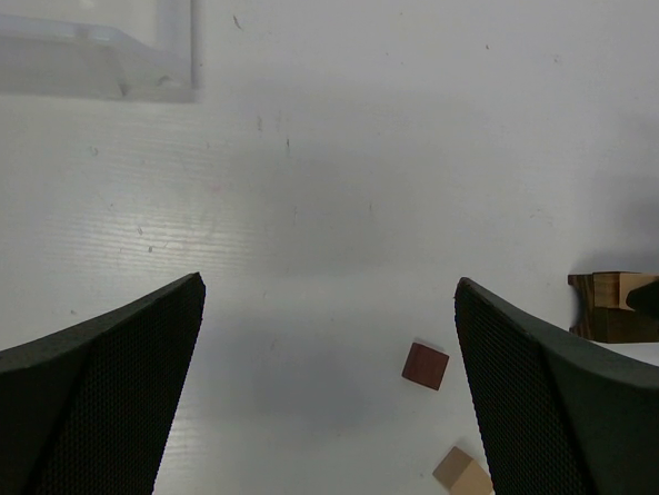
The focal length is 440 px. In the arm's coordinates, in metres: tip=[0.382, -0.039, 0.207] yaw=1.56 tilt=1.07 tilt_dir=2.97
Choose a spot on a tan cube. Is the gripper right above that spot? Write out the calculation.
Tan cube: pixel (462, 474)
Spot straight below the gripper: (269, 295)
Error right in the image ≈ 0.150 m
Error up in the image ≈ -0.134 m
Image right, in the arm's axes = (cos(yaw), sin(yaw)) = (cos(1.56), sin(1.56)) = (0.011, 1.000)
Image up, in the arm's axes = (-sin(yaw), cos(yaw)) = (-1.000, 0.011)
Move = error right × image right + error up × image up = 0.150 × (0.011, 1.000) + (-0.134) × (-1.000, 0.011) = (0.136, 0.149) m
Goal = tip + move = (0.382, -0.039) + (0.136, 0.149) = (0.518, 0.110) m
Distance to move = √(0.136² + 0.149²) = 0.202 m
Lined up (within 0.02 m)? 0.202 ≥ 0.02, so no
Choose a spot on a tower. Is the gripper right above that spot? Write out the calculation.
Tower: pixel (611, 307)
Spot straight below the gripper: (269, 295)
Error right in the image ≈ 0.288 m
Error up in the image ≈ -0.008 m
Image right, in the arm's axes = (cos(yaw), sin(yaw)) = (cos(1.56), sin(1.56)) = (0.011, 1.000)
Image up, in the arm's axes = (-sin(yaw), cos(yaw)) = (-1.000, 0.011)
Move = error right × image right + error up × image up = 0.288 × (0.011, 1.000) + (-0.008) × (-1.000, 0.011) = (0.011, 0.288) m
Goal = tip + move = (0.382, -0.039) + (0.011, 0.288) = (0.393, 0.249) m
Distance to move = √(0.011² + 0.288²) = 0.288 m
Lined up (within 0.02 m)? 0.288 ≥ 0.02, so no
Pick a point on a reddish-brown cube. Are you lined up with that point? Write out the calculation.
Reddish-brown cube: pixel (423, 365)
Spot straight below the gripper: (269, 295)
Error right in the image ≈ 0.125 m
Error up in the image ≈ -0.055 m
Image right, in the arm's axes = (cos(yaw), sin(yaw)) = (cos(1.56), sin(1.56)) = (0.011, 1.000)
Image up, in the arm's axes = (-sin(yaw), cos(yaw)) = (-1.000, 0.011)
Move = error right × image right + error up × image up = 0.125 × (0.011, 1.000) + (-0.055) × (-1.000, 0.011) = (0.056, 0.124) m
Goal = tip + move = (0.382, -0.039) + (0.056, 0.124) = (0.438, 0.085) m
Distance to move = √(0.056² + 0.124²) = 0.136 m
Lined up (within 0.02 m)? 0.136 ≥ 0.02, so no
